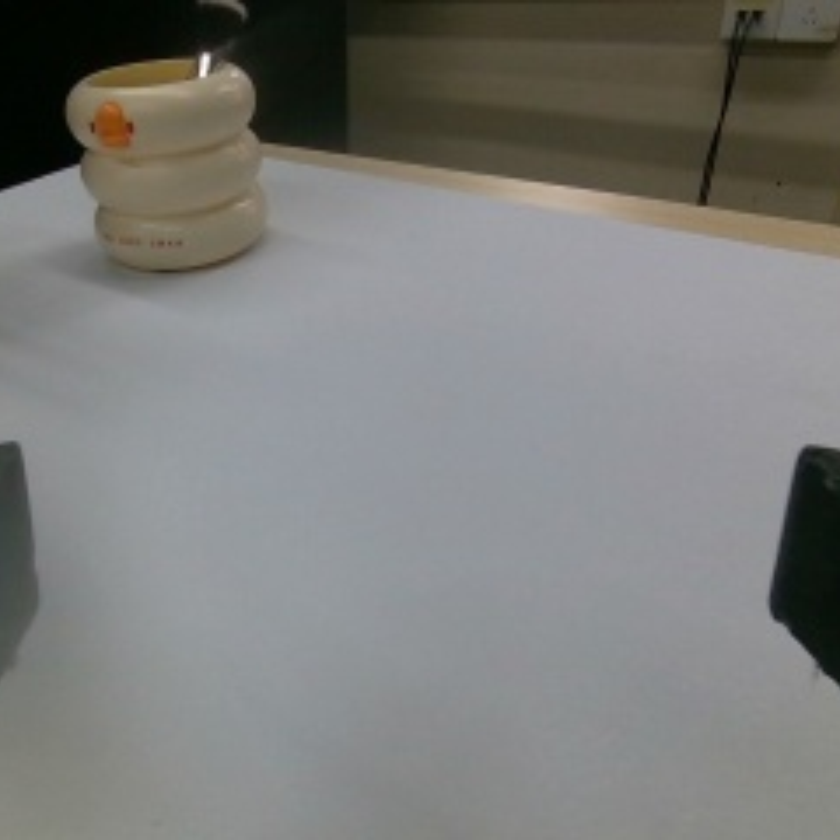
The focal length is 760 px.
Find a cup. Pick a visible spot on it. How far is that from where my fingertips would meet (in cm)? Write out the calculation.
Where the fingertips would meet: at (391, 463), depth ≈ 11.2 cm
Cup: at (159, 117), depth ≈ 37.9 cm
Ahead = object depth - fingertip depth = 37.9 - 11.2 = 26.7 cm
Right of the fingertips ≈ -9.5 cm
Down from the fingertips ≈ -15.7 cm
Distance = √(ahead² + right² + down²) = √(26.7² + (-9.5)² + (-15.7)²) = 32.4 cm
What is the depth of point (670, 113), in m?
1.388
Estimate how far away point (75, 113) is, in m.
0.397
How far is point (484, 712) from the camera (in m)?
0.187
